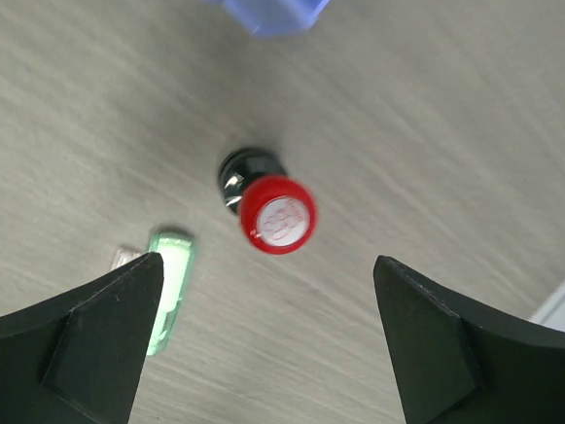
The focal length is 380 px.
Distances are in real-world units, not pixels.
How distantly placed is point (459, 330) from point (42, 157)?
21.2 cm

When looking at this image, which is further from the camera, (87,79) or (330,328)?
(330,328)

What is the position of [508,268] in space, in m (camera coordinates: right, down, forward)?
(0.192, 0.048, 0.326)

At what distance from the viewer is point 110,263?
0.229 meters

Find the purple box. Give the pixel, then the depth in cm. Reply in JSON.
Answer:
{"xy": [272, 1], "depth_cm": 14.3}

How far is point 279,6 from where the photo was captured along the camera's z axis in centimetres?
14.4

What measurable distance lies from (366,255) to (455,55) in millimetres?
146

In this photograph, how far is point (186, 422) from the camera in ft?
0.937

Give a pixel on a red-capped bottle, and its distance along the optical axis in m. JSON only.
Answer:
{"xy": [277, 214], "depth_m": 0.166}

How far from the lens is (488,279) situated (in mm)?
324

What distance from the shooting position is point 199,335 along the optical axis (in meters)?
0.263

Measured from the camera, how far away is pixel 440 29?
238mm

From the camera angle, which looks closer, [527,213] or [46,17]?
[46,17]

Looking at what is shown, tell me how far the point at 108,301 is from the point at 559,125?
1.086 ft

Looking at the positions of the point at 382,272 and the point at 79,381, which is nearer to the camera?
the point at 79,381

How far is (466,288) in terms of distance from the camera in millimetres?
319

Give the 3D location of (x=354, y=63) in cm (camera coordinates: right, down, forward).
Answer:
(4.3, -8.9, 23.1)

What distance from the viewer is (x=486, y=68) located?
0.257m

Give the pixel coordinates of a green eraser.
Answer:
(167, 293)

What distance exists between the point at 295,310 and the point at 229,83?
0.163 metres
